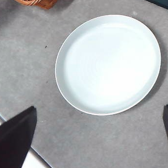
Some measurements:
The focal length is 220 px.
**Question:** Please report the distance between the lens and the plate near x=108, y=64. (Unit: cm) Leave out the unit.
**Answer:** 38.6

**Question:** State the lateral offset of the plate near x=108, y=64 with respect to the gripper tips. (Unit: cm) Leave out the unit. Use signs: + is left.
**Answer:** -1.5

